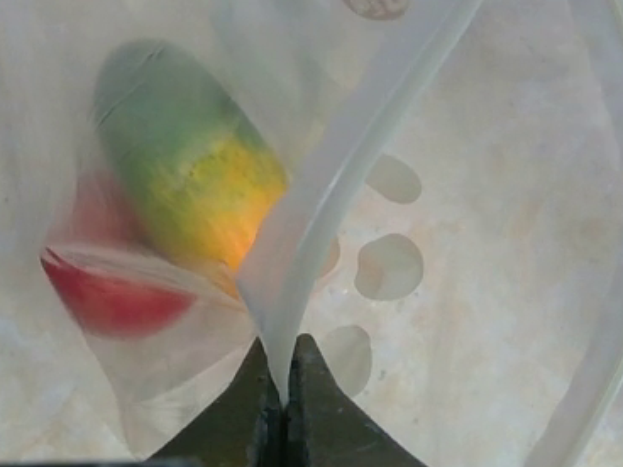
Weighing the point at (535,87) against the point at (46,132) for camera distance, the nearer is the point at (46,132).
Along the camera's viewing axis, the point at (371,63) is 0.409 m out.
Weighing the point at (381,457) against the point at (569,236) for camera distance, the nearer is the point at (381,457).
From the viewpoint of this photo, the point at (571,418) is 0.439 m away.
